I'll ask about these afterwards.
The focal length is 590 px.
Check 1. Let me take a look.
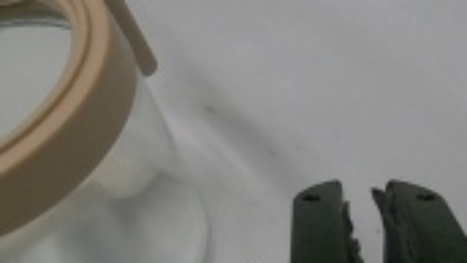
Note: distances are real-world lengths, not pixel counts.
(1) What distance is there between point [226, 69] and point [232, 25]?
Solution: Looks like 27 millimetres.
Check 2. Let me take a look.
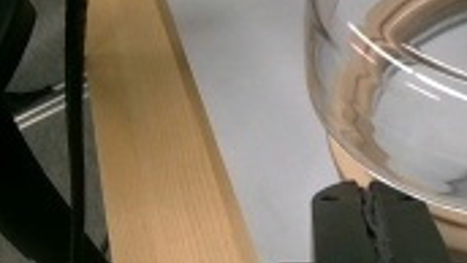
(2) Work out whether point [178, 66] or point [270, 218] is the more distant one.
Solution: Point [178, 66] lies farther out.
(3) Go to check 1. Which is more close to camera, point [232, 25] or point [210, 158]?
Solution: Point [210, 158].
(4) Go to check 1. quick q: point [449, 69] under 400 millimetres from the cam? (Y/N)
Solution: Y.
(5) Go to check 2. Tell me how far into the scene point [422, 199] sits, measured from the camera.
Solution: It's roughly 99 millimetres from the lens.
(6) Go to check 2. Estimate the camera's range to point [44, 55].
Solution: Estimated at 1465 millimetres.
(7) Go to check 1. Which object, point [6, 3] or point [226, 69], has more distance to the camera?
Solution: Point [226, 69] is the farther one.
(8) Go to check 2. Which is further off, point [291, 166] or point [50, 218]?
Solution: It would be point [50, 218].
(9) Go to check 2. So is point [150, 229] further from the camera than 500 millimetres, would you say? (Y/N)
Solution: N.
